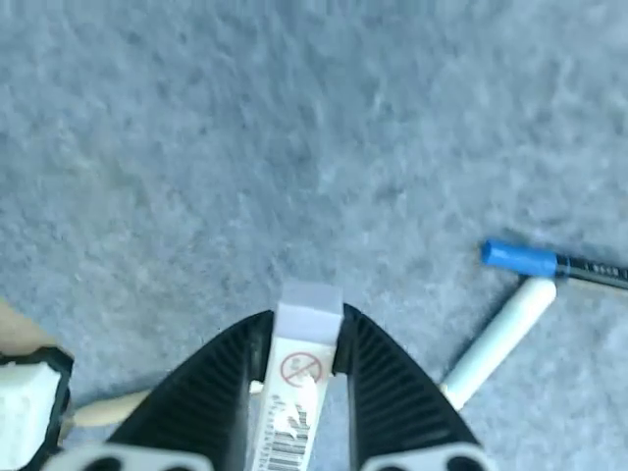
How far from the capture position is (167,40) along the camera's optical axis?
5.56 inches

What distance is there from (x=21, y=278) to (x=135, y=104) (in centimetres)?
9.1

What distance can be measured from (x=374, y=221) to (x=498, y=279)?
55 millimetres

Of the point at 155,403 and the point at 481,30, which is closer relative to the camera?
the point at 155,403

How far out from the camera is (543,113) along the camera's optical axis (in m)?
0.145

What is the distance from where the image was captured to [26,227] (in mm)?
171

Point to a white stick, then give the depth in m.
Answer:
[297,378], 0.120 m

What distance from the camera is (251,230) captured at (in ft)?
0.552

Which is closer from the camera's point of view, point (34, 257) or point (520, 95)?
point (520, 95)

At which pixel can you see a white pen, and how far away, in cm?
(496, 343), 17.7 cm

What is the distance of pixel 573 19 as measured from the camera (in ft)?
0.438

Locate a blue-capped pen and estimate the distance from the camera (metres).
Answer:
(549, 263), 0.161 metres

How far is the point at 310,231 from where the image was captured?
0.167m

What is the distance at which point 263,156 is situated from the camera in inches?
6.14

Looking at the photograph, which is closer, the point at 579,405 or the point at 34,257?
the point at 34,257

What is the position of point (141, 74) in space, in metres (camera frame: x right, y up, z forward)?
(-0.060, 0.053, 0.146)

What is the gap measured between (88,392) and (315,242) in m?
0.132

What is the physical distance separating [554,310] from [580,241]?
0.103ft

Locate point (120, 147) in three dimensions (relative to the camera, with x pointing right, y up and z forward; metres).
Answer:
(-0.072, 0.031, 0.156)

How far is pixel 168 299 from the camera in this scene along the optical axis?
183 millimetres
